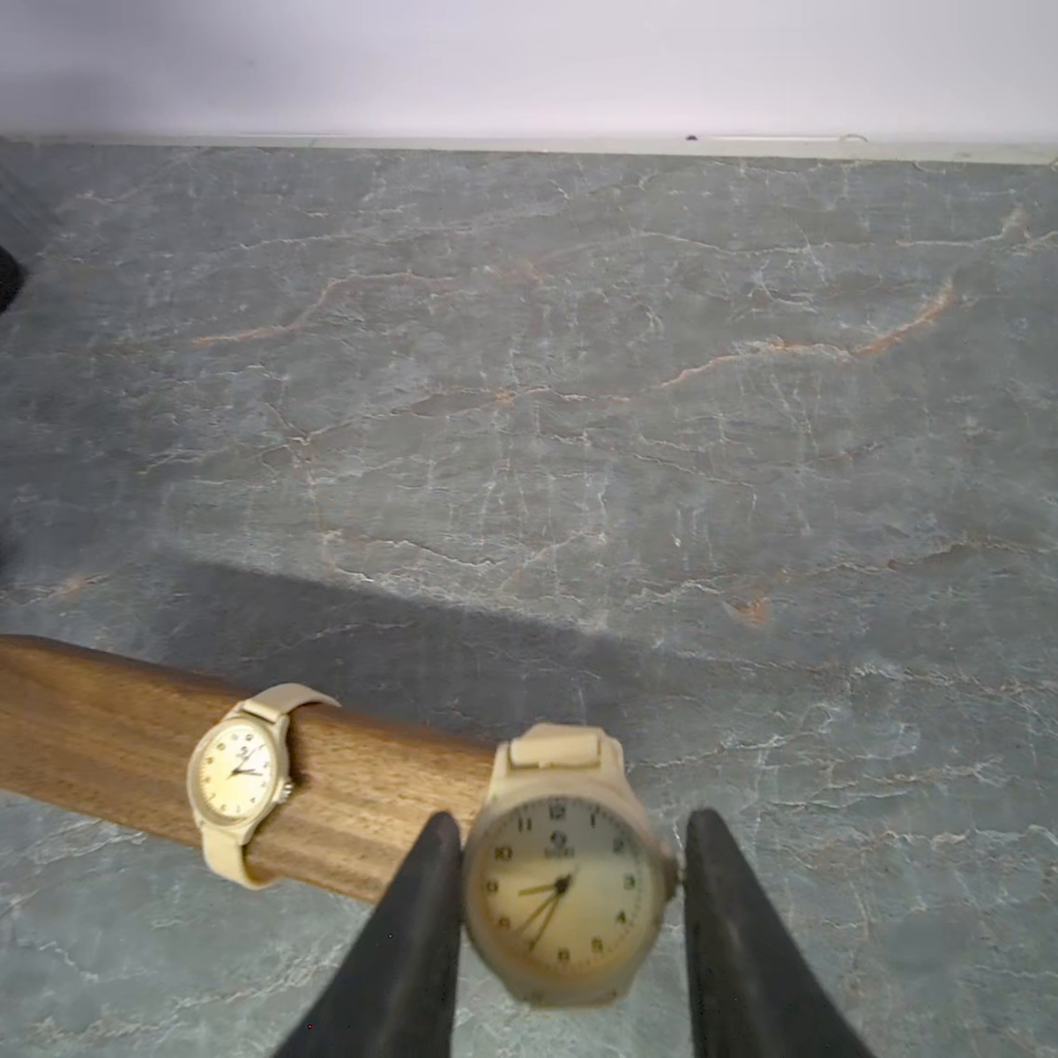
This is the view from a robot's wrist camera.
Can you estimate how far the long brown wooden stand at <69, 725> is from the watch at <569, 875>, in inches? Reply in plain English. -> Somewhere around 8.9 in.
gripper aperture needed for the watch at <569, 875>, in inches? Reply in plain English. -> Roughly 1.1 in.
From where this photo was taken, how far away is the long brown wooden stand, in inches? Reply in plain English. -> About 8.4 in from the camera.
Depth estimate for the watch at <569, 875>, please. In inches, please. Reply in plain English. -> I'd estimate 3.1 in.
